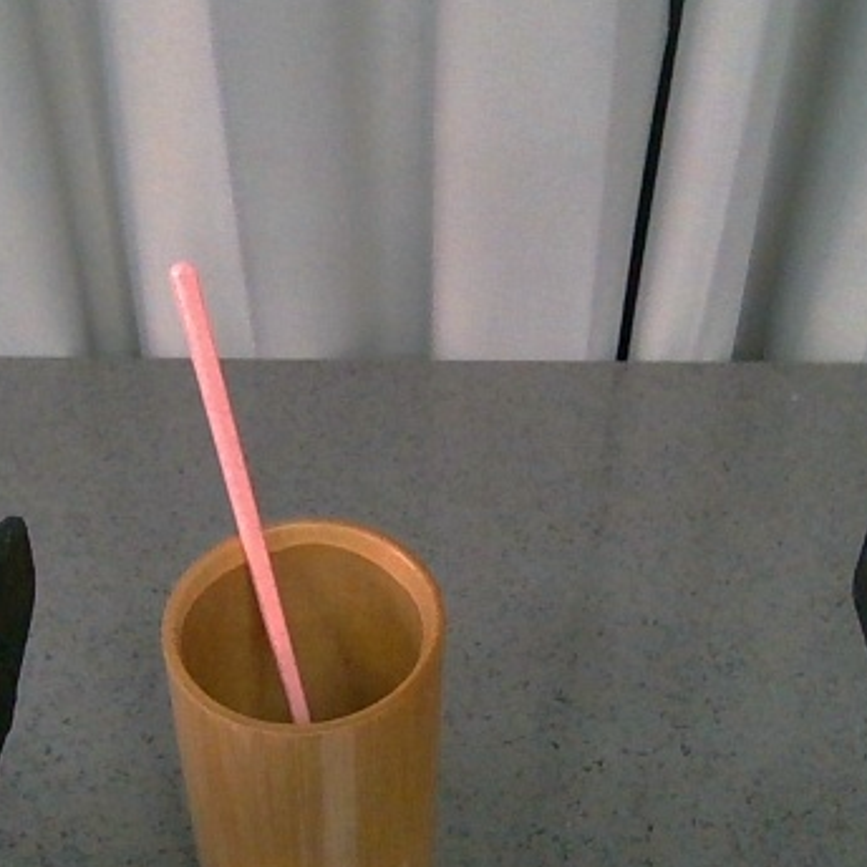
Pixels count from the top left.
From the wrist camera, does the cup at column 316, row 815 show up left or right of the gripper?
left
From the wrist camera, does the pink chopstick show up left or right of the gripper?
left
What's the along-axis gap between the gripper tips and the cup (cm)?
about 9.2 cm
